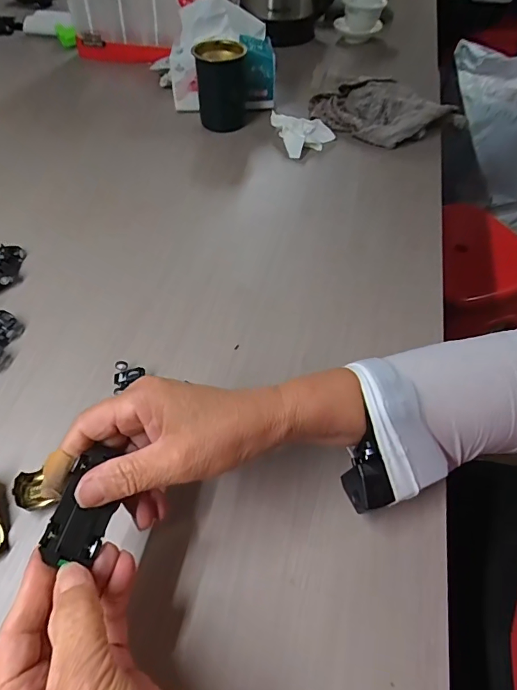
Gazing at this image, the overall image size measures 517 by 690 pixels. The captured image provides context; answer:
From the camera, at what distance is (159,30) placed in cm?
79.5

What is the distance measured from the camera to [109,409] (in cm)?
24.9

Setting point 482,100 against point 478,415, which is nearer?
point 478,415

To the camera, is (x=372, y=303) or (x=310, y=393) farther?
(x=372, y=303)

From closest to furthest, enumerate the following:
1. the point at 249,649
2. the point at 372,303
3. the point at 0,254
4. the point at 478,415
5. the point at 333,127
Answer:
the point at 249,649 → the point at 478,415 → the point at 0,254 → the point at 333,127 → the point at 372,303

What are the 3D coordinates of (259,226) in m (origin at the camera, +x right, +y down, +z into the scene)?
(0.002, -0.212, 0.766)

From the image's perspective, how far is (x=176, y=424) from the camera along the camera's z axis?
0.250 m

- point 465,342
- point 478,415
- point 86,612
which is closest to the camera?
point 86,612

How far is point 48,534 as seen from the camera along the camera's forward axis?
22.8 centimetres

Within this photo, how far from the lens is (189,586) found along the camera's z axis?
286mm

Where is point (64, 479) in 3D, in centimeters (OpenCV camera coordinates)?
(-11.1, 7.7, 24.7)

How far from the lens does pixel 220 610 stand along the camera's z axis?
0.277m

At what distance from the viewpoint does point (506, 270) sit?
2.843 ft

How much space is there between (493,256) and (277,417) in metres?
0.814

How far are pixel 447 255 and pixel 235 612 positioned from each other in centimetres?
76.6

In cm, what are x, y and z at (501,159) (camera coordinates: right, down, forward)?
(56.7, -43.4, 100.1)

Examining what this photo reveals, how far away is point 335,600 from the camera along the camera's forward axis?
282 mm

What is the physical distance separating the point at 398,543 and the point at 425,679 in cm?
7.5

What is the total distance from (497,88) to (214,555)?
1.118m

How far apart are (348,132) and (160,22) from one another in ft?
1.420

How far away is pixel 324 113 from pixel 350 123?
4.3 centimetres

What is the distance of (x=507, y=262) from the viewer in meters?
0.889

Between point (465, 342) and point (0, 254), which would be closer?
point (465, 342)
